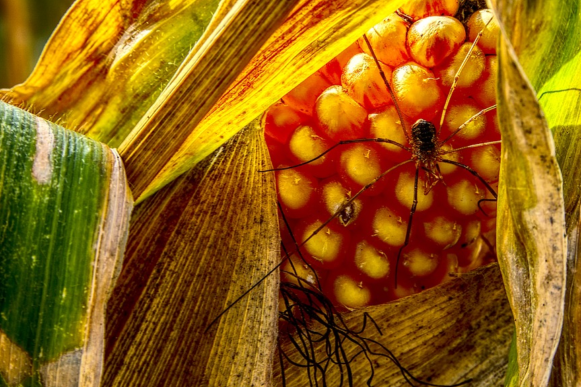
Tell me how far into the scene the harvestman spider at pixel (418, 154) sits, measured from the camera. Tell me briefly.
13.3 centimeters or so.

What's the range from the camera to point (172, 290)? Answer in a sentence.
It's about 12.6 centimeters away.

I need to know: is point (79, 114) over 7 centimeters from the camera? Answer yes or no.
Yes

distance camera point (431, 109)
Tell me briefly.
Depth: 13.5 centimeters.

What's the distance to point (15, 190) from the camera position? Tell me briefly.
Estimated at 11.1 centimeters.

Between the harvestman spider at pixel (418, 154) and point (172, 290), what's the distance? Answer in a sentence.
They're about 3.9 centimeters apart.

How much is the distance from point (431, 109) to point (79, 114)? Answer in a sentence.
It's about 5.5 centimeters.

